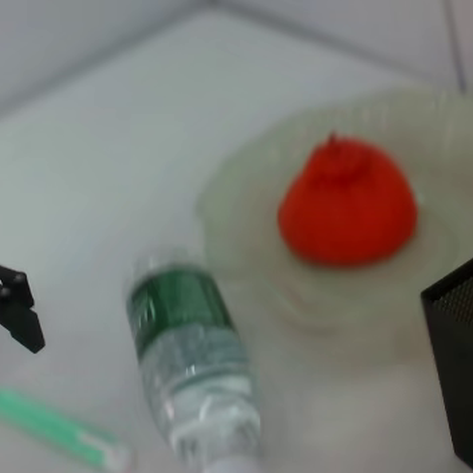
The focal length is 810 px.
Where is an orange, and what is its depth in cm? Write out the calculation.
Position in the image: (349, 201)
Edge pixels: (315, 264), (387, 156)
Apparent size = sqrt((387 - 315)^2 + (264 - 156)^2) = 130 px
Actual size ≈ 8.1 cm
Depth = focal length * actual size / apparent size = 810 * 8.1 / 130 = 50.5 cm
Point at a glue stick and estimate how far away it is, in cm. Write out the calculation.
Position in the image: (58, 430)
Edge pixels: (51, 444), (66, 416)
Apparent size = sqrt((66 - 51)^2 + (444 - 416)^2) = 32 px
Actual size ≈ 1.8 cm
Depth = focal length * actual size / apparent size = 810 * 1.8 / 32 = 45.6 cm
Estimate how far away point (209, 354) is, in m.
0.422
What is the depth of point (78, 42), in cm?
92.8
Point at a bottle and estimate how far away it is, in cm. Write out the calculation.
Position in the image: (205, 374)
Edge pixels: (143, 389), (250, 368)
Apparent size = sqrt((250 - 143)^2 + (389 - 368)^2) = 109 px
Actual size ≈ 5.9 cm
Depth = focal length * actual size / apparent size = 810 * 5.9 / 109 = 43.8 cm
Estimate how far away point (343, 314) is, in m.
0.485
